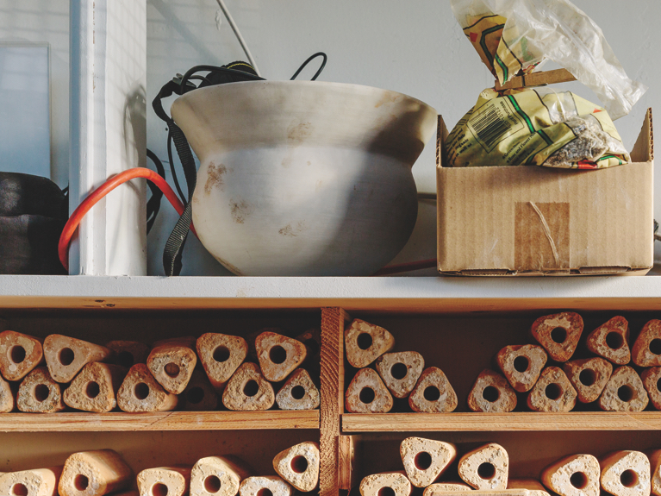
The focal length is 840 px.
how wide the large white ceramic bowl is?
The breadth of the large white ceramic bowl is about 23.3 cm.
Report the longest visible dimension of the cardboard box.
The maximum extent of the cardboard box is roughly 21.1 cm.
